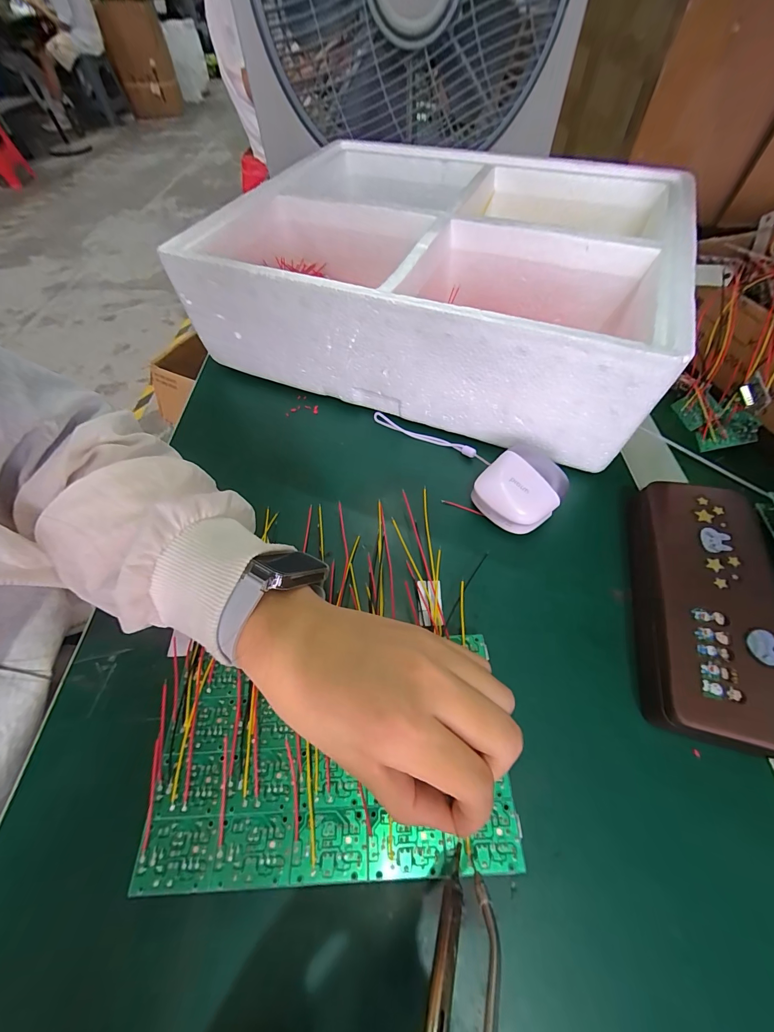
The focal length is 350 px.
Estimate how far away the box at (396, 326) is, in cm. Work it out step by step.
Edges: (160, 264), (694, 312)
Physical size ≈ 54.7 cm
Size in the image = √((694 - 160)² + (312 - 264)²) = 536 px
Distance from the camera = focal length · physical size / size in the image = 350 · 54.7 / 536 = 35.7 cm
